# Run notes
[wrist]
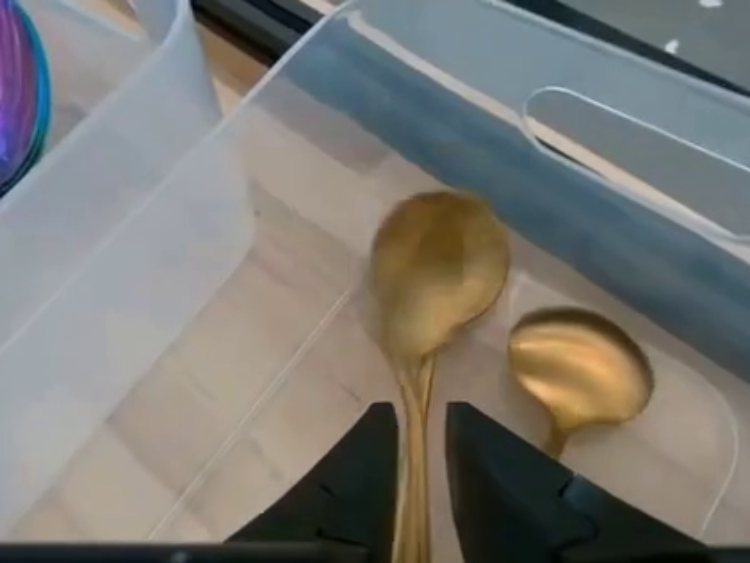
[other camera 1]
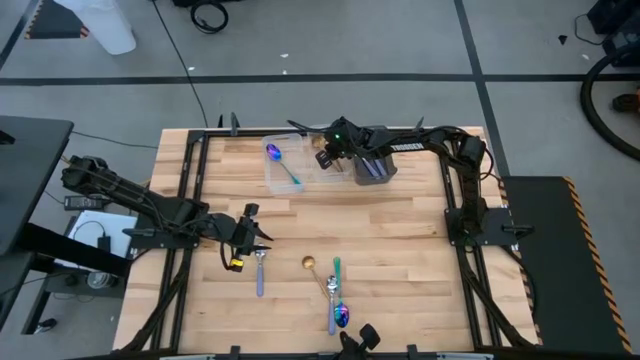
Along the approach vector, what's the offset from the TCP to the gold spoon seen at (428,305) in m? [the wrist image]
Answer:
0.06 m
